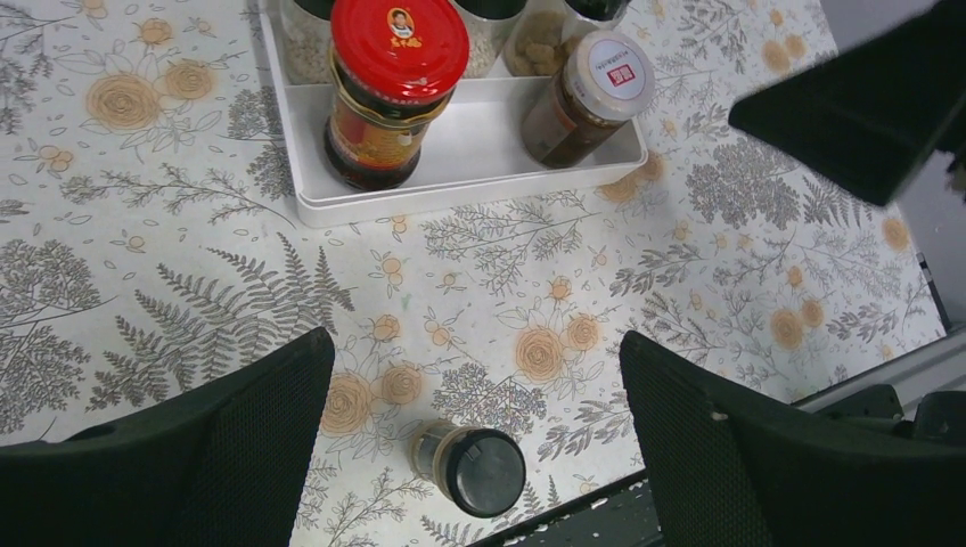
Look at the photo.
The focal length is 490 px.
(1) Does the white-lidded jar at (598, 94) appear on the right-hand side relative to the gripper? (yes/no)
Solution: Yes.
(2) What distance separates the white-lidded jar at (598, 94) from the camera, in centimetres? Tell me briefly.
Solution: The white-lidded jar at (598, 94) sits about 31.2 cm away.
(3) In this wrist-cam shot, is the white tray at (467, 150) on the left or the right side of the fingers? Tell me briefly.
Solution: The answer is left.
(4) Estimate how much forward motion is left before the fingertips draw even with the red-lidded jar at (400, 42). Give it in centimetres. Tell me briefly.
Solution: Around 14.8 cm forward.
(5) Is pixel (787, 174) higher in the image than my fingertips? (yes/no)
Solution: Yes.
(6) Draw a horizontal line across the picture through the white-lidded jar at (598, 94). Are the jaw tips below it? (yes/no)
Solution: Yes.
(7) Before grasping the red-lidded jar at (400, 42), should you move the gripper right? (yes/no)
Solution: No.
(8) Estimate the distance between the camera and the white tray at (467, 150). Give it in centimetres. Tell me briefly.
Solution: Its depth is about 38.0 cm.
